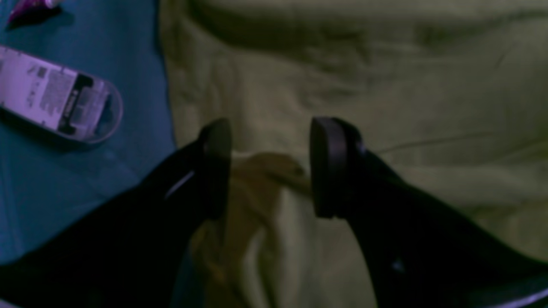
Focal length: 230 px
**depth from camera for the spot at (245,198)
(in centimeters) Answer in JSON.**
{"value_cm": 15.9}

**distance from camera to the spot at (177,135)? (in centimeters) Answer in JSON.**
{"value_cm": 17.5}

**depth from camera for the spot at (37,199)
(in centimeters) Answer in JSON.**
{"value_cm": 18.7}

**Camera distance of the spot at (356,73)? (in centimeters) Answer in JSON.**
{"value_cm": 16.2}

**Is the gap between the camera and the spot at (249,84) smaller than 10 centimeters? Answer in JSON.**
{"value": false}

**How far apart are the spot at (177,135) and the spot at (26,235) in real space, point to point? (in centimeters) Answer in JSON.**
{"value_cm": 15.5}

